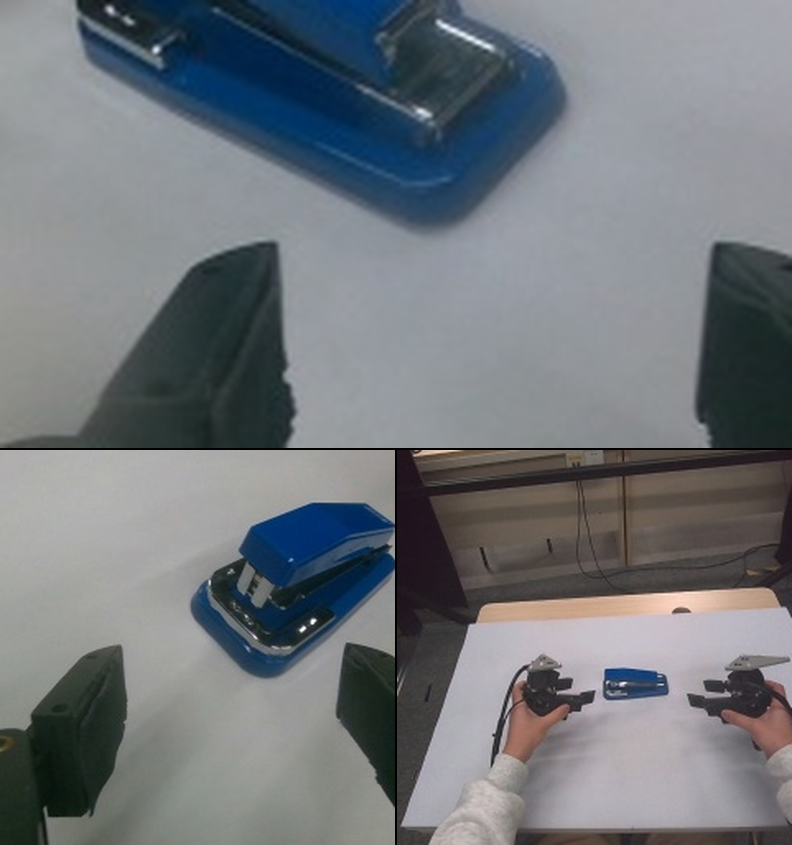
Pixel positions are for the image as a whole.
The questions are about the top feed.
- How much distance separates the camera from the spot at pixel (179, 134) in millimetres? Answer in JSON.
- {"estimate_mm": 215}
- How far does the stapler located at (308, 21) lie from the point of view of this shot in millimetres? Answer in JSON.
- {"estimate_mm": 179}
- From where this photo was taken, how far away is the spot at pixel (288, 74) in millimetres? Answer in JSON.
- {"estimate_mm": 197}
